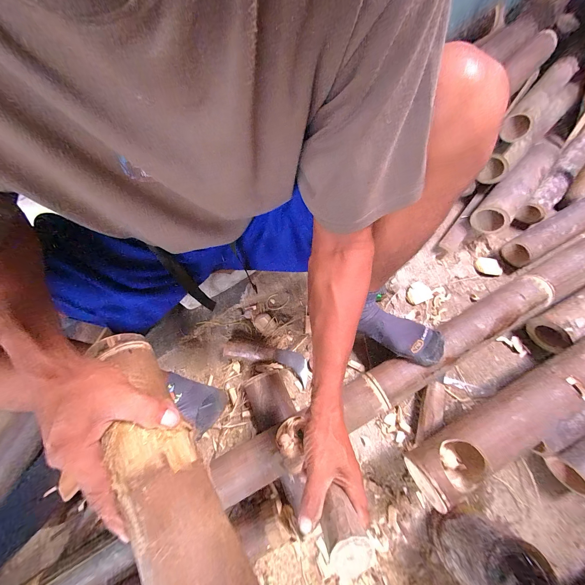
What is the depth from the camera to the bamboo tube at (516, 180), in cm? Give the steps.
Edges: (553, 143), (479, 233)
Real size across the view ≈ 31.3 cm
Size in the image = √((553 - 479)² + (233 - 143)²) = 117 px
Focal length ≈ 250 px
Distance = focal length · real size / size in the image = 250 · 31.3 / 117 = 66.9 cm
